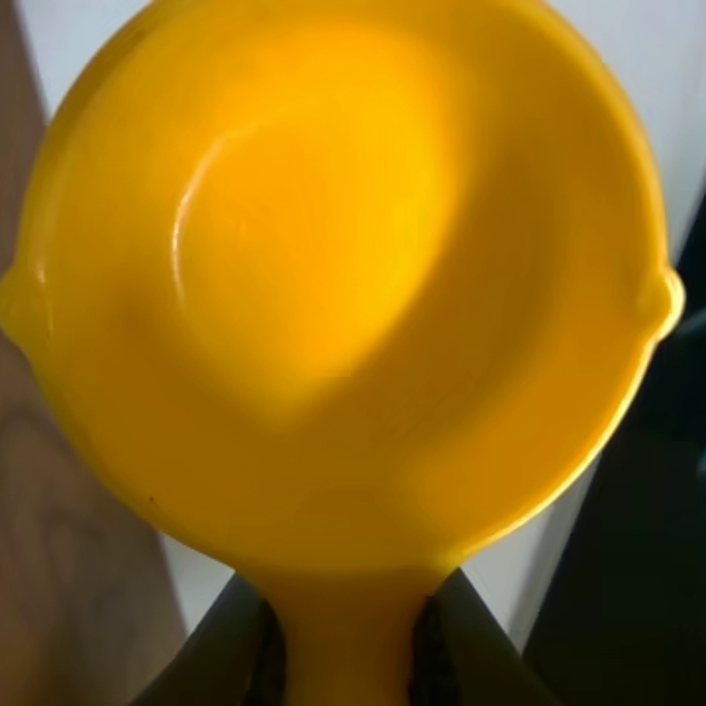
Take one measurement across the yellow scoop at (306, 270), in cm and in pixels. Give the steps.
True size ≈ 7.5 cm
Opposite edges: (72, 91), (573, 475)
Apparent size = sqrt((573 - 72)^2 + (475 - 91)^2) = 631 px
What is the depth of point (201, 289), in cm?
9.1
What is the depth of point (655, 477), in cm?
130.7
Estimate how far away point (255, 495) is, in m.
0.08
